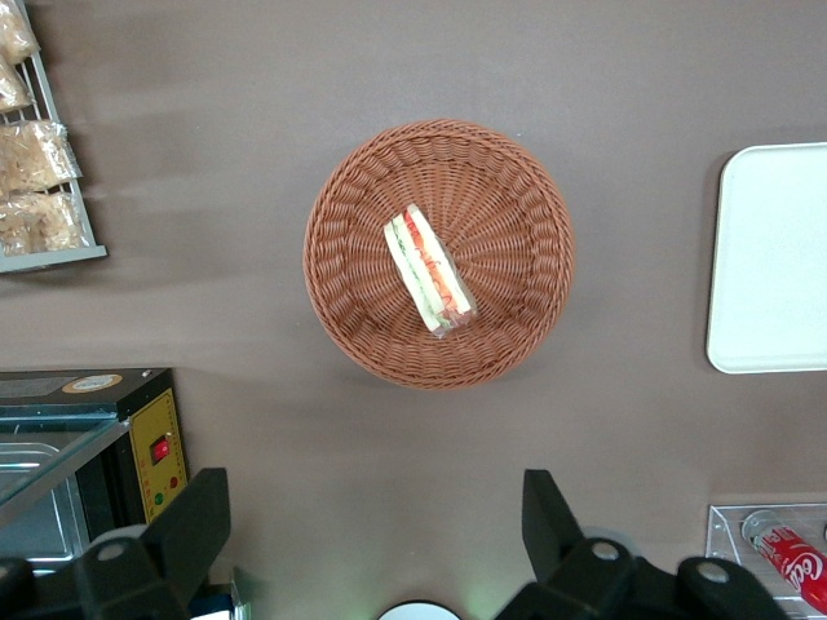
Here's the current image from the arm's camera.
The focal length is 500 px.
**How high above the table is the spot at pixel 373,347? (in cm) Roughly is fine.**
4 centimeters.

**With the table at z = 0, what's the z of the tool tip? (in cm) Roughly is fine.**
45 centimeters.

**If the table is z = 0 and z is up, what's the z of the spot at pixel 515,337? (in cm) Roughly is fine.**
4 centimeters.

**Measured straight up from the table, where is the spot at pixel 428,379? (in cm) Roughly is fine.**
5 centimeters.

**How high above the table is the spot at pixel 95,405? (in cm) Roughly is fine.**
12 centimeters.

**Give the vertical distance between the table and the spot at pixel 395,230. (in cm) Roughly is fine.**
6 centimeters.

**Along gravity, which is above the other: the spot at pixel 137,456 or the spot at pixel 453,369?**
The spot at pixel 137,456.

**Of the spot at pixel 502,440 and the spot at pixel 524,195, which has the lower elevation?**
The spot at pixel 502,440.

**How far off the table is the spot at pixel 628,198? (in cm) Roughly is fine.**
0 centimeters.

